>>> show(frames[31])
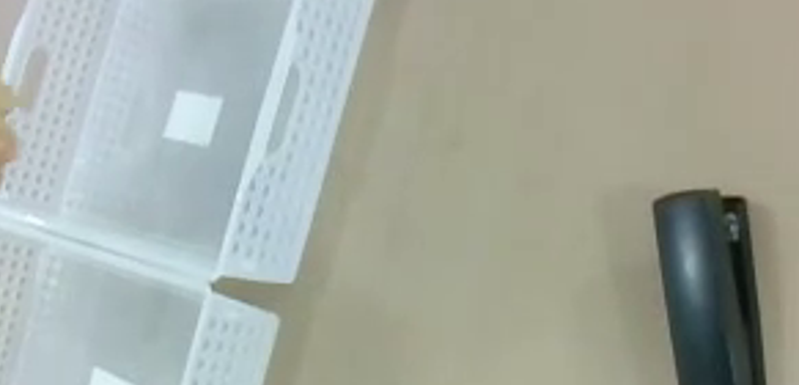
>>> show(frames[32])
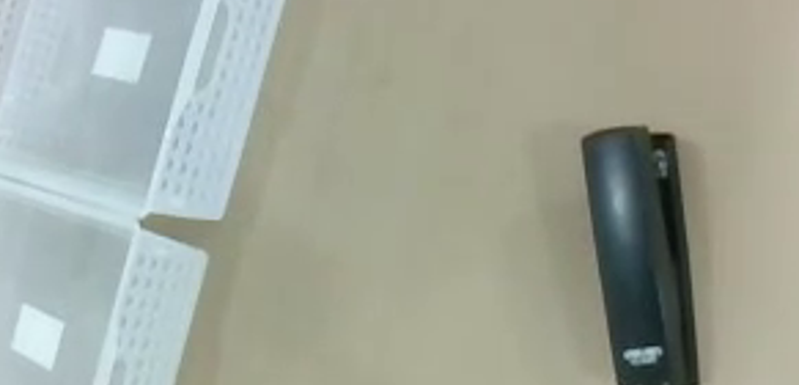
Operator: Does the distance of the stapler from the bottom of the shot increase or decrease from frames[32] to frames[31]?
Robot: decrease
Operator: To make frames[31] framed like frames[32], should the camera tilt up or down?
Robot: down
